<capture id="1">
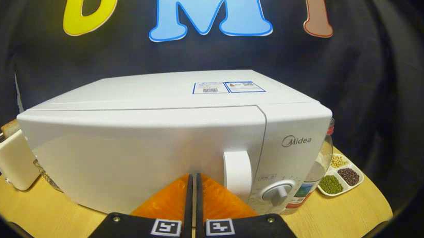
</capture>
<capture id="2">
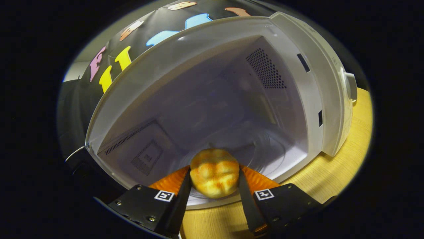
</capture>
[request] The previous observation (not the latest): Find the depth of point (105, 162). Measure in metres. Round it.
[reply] The depth is 0.13 meters.
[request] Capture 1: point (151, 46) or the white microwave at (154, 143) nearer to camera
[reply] Going with the white microwave at (154, 143).
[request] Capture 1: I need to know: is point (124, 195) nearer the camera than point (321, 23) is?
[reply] Yes.
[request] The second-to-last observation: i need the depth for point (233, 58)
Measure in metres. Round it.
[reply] Around 0.44 meters.
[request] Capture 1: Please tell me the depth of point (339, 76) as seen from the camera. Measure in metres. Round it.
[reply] 0.45 meters or so.
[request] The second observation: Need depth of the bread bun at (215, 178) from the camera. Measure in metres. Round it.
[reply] Approximately 0.11 meters.
